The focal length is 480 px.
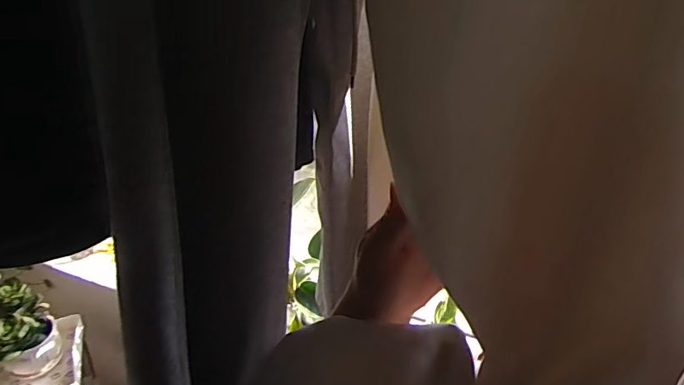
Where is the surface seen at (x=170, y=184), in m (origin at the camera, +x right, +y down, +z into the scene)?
(-0.097, -0.004, 0.269)

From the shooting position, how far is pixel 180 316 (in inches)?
11.81

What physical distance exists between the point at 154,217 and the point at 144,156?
0.03m

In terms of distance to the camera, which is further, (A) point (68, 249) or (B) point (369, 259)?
(A) point (68, 249)

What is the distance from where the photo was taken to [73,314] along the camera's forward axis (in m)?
1.16

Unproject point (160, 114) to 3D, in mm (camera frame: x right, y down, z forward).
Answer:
(-97, -42, 255)

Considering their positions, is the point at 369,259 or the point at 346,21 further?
the point at 346,21

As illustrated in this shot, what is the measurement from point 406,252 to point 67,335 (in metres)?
1.13

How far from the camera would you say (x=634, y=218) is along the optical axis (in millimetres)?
185

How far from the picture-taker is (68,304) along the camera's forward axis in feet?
3.75

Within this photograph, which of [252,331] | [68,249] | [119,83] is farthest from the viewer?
[68,249]

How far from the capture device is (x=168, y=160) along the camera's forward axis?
264 mm

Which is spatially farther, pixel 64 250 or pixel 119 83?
pixel 64 250

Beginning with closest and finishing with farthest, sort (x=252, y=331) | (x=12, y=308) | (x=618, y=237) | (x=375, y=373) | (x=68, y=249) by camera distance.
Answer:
(x=618, y=237) → (x=375, y=373) → (x=252, y=331) → (x=68, y=249) → (x=12, y=308)

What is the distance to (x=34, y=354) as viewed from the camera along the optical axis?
1.04m

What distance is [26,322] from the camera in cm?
103.6

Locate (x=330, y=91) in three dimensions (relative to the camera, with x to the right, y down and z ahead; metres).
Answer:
(-0.012, -0.106, 0.502)

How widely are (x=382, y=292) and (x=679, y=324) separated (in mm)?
196

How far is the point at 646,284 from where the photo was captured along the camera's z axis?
194mm

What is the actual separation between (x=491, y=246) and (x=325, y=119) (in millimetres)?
335

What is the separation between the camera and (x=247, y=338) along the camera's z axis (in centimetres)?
39.4

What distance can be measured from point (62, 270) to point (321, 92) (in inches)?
47.64
